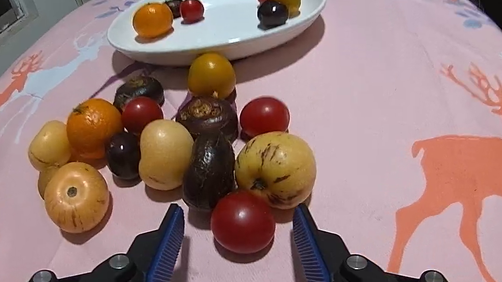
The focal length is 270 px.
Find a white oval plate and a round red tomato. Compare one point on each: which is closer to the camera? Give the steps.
White oval plate: at (229, 31), depth: about 28.2 cm
Round red tomato: at (140, 110), depth: about 18.0 cm
Comparison: 18.0 < 28.2
Closer: round red tomato
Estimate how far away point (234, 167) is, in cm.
13.7
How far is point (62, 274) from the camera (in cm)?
12.6
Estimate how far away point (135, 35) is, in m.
0.303
